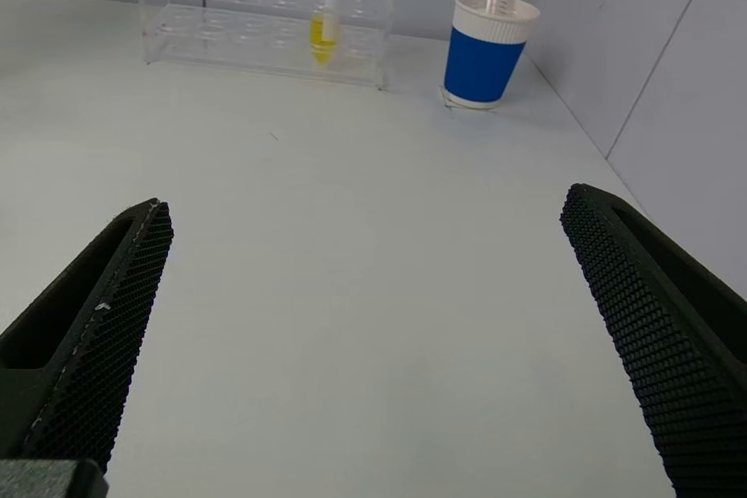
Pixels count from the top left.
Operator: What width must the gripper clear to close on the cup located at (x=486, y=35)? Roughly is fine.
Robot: 6 cm
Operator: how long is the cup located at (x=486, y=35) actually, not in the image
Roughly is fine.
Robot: 9 cm
